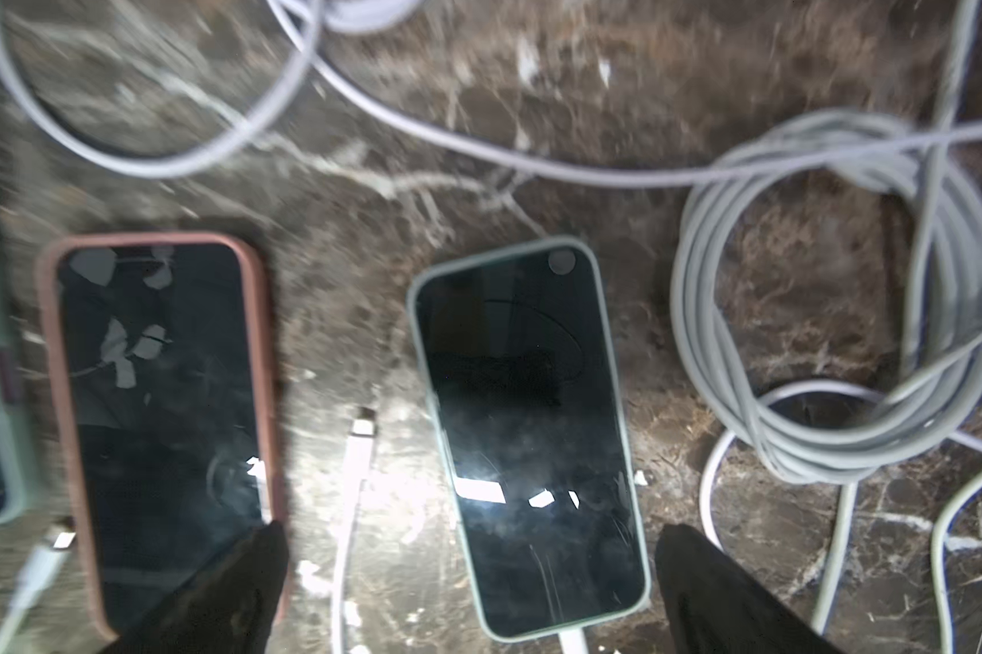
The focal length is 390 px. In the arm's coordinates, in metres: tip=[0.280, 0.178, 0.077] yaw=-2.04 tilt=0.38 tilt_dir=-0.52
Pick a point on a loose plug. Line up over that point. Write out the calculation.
Loose plug: at (360, 437)
Where the gripper would land: (465, 444)
Error right in the picture ≈ -0.042 m
Error up in the picture ≈ 0.000 m
Picture right, in the arm's axes = (cos(yaw), sin(yaw)) = (cos(-2.04), sin(-2.04)) = (-0.452, -0.892)
Picture up, in the arm's axes = (-sin(yaw), cos(yaw)) = (0.892, -0.452)
Move = error right · picture right + error up · picture up = -0.042 · (-0.452, -0.892) + 0.000 · (0.892, -0.452) = (0.019, 0.037) m
Goal = tip + move = (0.280, 0.178) + (0.019, 0.037) = (0.299, 0.215) m
Length of the move = √(0.019² + 0.037²) = 0.042 m
Lined up to begin with (within 0.02 m)? 0.042 ≥ 0.02, so no
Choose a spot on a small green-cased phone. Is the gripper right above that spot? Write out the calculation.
Small green-cased phone: at (528, 430)
Where the gripper would land: (465, 444)
Error right in the picture ≈ 0.025 m
Error up in the picture ≈ 0.005 m
Picture right, in the arm's axes = (cos(yaw), sin(yaw)) = (cos(-2.04), sin(-2.04)) = (-0.452, -0.892)
Picture up, in the arm's axes = (-sin(yaw), cos(yaw)) = (0.892, -0.452)
Move = error right · picture right + error up · picture up = 0.025 · (-0.452, -0.892) + 0.005 · (0.892, -0.452) = (-0.007, -0.025) m
Goal = tip + move = (0.280, 0.178) + (-0.007, -0.025) = (0.273, 0.153) m
Length of the move = √((-0.007)² + (-0.025)²) = 0.026 m
Lined up (within 0.02 m)? 0.026 ≥ 0.02, so no
